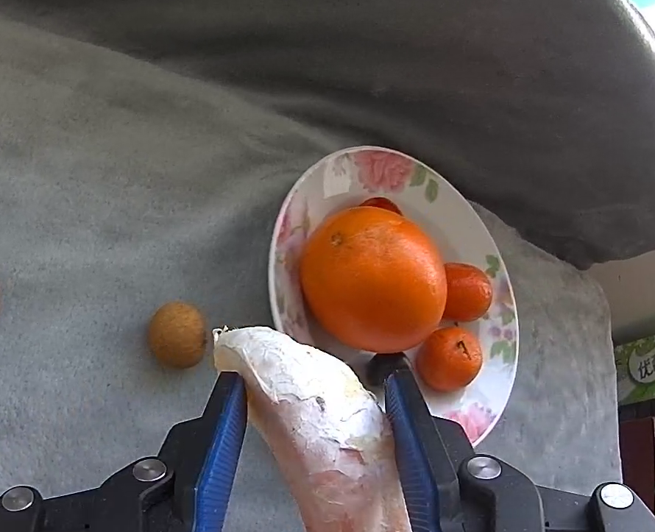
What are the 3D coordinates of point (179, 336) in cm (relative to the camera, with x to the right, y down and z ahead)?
(-5.7, 2.7, 16.9)

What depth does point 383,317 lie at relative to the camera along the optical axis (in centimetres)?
19.2

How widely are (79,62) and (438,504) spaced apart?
24.4 centimetres

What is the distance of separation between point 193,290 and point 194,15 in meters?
0.160

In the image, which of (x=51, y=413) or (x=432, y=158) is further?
(x=432, y=158)

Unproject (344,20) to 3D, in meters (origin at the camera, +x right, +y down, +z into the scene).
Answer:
(0.010, -0.140, 0.231)

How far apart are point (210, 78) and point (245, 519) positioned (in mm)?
247

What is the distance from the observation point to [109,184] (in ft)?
0.620

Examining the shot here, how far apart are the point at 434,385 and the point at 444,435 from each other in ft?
0.527

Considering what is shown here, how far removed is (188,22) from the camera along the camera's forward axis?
0.230m

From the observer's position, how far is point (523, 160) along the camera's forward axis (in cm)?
32.7

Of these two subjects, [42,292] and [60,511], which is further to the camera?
[42,292]

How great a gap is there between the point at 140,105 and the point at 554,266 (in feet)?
1.245

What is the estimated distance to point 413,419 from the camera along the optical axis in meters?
0.096

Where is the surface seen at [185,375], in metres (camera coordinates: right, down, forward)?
(-0.061, 0.047, 0.184)

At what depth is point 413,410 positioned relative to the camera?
3.89 inches

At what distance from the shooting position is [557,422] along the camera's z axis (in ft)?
1.084

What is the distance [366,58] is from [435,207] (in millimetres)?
104

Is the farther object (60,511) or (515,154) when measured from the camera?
(515,154)

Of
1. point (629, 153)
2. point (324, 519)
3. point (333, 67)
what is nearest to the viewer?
point (324, 519)

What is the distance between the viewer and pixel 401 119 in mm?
303

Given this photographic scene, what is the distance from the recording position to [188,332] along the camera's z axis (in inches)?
6.71

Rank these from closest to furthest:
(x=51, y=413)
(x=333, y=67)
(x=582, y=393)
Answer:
(x=51, y=413)
(x=333, y=67)
(x=582, y=393)
